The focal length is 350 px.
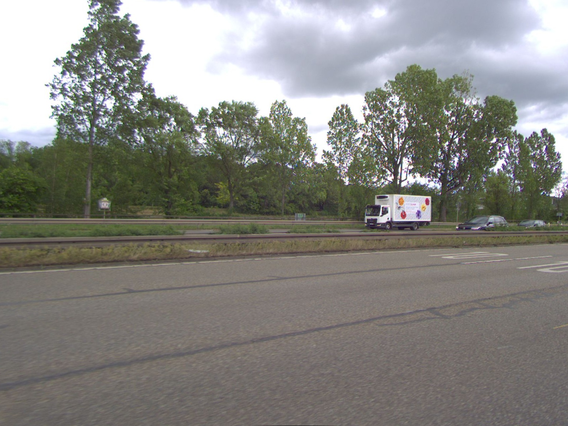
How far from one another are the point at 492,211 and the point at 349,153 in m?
40.2

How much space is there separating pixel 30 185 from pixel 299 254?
2676cm

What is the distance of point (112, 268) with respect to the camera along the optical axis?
28.0ft

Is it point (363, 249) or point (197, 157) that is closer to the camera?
point (363, 249)

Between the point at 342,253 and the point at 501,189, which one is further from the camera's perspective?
the point at 501,189

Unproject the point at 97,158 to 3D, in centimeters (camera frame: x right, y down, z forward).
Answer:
(-1597, -448, 3080)

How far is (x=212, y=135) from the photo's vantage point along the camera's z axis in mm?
33889

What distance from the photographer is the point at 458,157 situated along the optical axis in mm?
52604

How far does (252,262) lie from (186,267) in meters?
1.93

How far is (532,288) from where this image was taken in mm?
6882

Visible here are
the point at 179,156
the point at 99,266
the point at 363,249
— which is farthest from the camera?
the point at 179,156

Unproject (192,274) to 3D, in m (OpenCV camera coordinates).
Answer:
(-2.01, 1.31, 7.85)

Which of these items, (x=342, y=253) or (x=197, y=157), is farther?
(x=197, y=157)

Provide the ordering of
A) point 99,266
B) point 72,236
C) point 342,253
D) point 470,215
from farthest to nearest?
point 470,215, point 342,253, point 72,236, point 99,266

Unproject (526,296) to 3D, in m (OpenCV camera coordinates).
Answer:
(4.43, 1.47, 6.18)

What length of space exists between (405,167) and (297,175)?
18106 millimetres

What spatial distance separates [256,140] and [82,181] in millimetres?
18022

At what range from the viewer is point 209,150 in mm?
34158

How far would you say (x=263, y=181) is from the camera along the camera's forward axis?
37.9 meters

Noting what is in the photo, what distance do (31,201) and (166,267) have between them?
28.1m

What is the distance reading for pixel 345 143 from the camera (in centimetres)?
4390

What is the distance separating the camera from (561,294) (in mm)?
6366

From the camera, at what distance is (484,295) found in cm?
620
